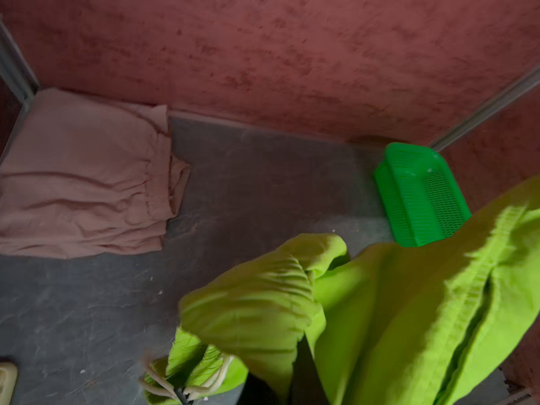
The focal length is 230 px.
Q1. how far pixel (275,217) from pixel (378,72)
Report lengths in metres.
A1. Around 0.426 metres.

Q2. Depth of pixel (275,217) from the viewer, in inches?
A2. Its depth is about 22.2 inches.

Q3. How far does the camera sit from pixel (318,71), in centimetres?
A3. Its depth is about 54.0 centimetres.

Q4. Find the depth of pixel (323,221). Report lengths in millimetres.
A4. Looks like 602 millimetres.

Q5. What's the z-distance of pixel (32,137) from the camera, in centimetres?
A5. Somewhere near 42.6 centimetres.

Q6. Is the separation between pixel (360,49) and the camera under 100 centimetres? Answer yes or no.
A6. Yes

